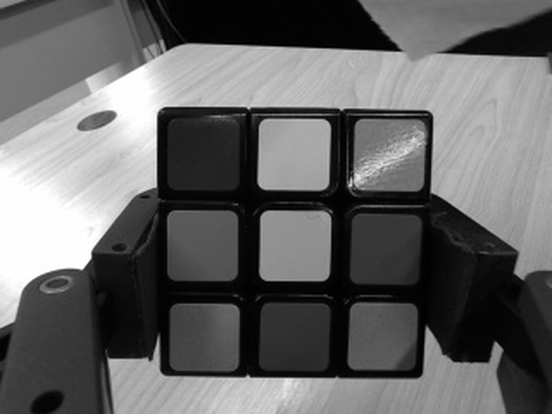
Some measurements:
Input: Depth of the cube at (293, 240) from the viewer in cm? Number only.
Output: 8.1
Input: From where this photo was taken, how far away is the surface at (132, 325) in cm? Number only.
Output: 7.1
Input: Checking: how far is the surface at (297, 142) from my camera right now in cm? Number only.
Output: 8.0
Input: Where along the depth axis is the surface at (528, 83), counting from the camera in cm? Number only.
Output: 35.9
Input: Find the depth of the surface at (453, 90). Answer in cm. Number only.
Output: 36.8
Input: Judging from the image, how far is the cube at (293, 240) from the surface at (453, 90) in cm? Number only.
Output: 35.0
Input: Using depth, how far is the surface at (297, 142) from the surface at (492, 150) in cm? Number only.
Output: 26.3
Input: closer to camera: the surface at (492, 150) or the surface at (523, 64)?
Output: surface at (492, 150)
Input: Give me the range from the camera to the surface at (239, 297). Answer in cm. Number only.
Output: 8.1
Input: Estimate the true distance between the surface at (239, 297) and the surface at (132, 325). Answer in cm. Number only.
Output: 2.3
